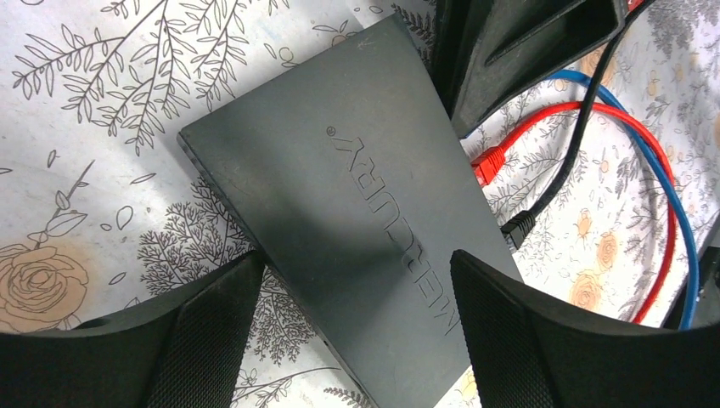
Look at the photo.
How much distance separates the camera from the spot at 474,243, in cm? Answer in a sentence.
In camera coordinates, the spot at 474,243 has a depth of 17.4 cm.

What's the z-distance of the spot at 323,297 from the camera, in cm? Tell me briefly.
The spot at 323,297 is at a depth of 14.0 cm.

Let me check the distance from the spot at 474,243 to the spot at 323,297. In cm, please. Answer in a sentence.
The distance from the spot at 474,243 to the spot at 323,297 is 7.8 cm.

What's the camera's distance to the spot at 413,344, in cm? Answer in a sentence.
The camera sees the spot at 413,344 at a depth of 16.0 cm.

Estimate how far from the lens the spot at 284,244 is. In cm, please. Answer in a sentence.
The distance between the lens and the spot at 284,244 is 13.2 cm.

Give me the depth of the spot at 198,17. In cm, please. Tell me briefly.
The camera depth at the spot at 198,17 is 13.7 cm.

Which is nearer to the camera, would you say: the spot at 253,364 or the spot at 574,243? Answer in a sentence.
Between the spot at 253,364 and the spot at 574,243, the one that comes first in depth is the spot at 253,364.

